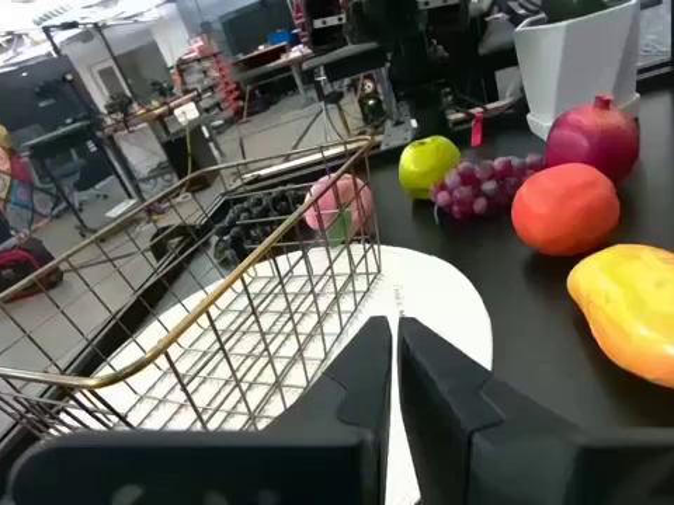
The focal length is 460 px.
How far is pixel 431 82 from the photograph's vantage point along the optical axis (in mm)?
648

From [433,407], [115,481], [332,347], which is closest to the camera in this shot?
[115,481]

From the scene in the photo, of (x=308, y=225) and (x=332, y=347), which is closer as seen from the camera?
(x=332, y=347)

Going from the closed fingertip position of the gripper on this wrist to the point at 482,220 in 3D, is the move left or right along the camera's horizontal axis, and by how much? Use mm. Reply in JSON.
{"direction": "right", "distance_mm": 103}

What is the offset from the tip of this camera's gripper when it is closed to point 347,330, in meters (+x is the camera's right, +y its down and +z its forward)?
(-0.006, 0.033, 0.203)

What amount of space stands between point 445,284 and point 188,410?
0.640ft

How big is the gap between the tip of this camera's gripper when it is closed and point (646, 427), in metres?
0.155

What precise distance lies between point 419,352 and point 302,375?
0.722 feet

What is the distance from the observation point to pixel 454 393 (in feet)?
0.221

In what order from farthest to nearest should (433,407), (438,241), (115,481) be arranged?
1. (438,241)
2. (433,407)
3. (115,481)

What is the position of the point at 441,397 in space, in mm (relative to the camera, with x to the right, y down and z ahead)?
(16, 22, 67)

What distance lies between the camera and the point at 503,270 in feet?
0.998

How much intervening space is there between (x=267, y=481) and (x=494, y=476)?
0.090ft

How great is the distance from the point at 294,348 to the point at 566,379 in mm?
174

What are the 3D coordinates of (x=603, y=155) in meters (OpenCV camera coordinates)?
(0.190, -0.070, 0.317)

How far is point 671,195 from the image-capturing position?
0.989ft

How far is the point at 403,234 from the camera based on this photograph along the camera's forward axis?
388mm

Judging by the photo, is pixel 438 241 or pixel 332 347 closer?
pixel 332 347

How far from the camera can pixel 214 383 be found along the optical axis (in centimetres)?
32.2

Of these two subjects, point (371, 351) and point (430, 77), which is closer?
point (371, 351)

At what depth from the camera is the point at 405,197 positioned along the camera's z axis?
44.5 cm

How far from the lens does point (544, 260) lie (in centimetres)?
29.6

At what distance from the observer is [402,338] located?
3.61 inches

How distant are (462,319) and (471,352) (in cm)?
2.8

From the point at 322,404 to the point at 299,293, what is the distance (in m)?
0.298

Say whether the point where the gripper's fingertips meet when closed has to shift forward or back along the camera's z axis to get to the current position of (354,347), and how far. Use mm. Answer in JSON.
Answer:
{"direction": "back", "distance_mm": 23}

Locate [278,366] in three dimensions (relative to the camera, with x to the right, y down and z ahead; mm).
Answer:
(-39, 78, 308)
